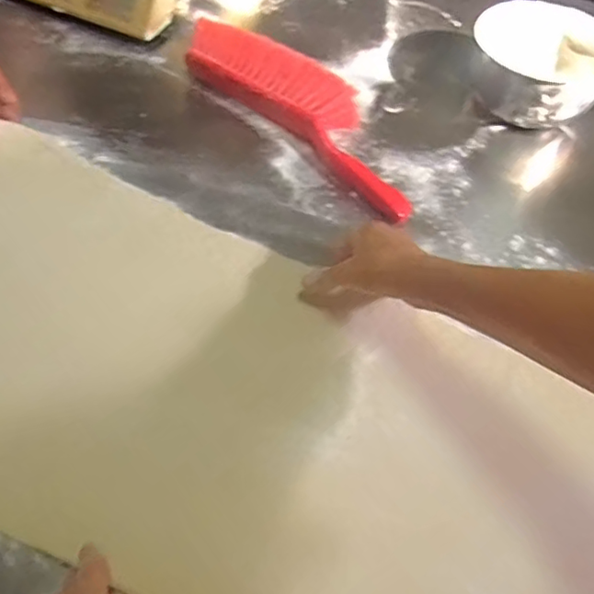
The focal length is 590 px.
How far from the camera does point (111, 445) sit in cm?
49.5

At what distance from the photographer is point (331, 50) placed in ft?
2.745

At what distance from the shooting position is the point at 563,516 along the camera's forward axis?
18.11 inches

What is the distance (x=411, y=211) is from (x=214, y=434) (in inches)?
12.41

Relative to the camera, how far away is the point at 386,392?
1.664 ft

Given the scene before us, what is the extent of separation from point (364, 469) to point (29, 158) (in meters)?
0.509

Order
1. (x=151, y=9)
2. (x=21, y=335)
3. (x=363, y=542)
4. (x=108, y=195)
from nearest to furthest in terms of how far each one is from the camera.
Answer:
(x=363, y=542) → (x=21, y=335) → (x=108, y=195) → (x=151, y=9)

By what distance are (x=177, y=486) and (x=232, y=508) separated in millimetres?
49

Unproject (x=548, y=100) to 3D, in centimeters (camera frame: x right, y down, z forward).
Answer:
(29.3, -22.9, 67.9)

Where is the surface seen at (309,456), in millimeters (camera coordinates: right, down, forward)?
(10, 131, 485)

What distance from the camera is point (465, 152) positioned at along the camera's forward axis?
2.315ft

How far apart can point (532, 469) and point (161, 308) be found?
354 millimetres

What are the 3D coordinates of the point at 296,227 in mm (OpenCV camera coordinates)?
(0, -74, 627)

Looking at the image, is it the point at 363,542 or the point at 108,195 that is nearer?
the point at 363,542

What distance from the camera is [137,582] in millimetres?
431

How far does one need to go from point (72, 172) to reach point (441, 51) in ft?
1.717

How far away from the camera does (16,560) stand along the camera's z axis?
1.413 ft

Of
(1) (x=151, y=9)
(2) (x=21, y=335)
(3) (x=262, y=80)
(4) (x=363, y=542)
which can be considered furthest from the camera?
(1) (x=151, y=9)

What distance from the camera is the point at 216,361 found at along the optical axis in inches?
20.94

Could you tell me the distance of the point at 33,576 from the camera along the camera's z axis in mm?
426

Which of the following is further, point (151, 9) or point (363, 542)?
point (151, 9)

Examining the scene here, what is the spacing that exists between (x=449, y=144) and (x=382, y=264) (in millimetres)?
331

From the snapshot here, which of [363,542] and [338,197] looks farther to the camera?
[338,197]
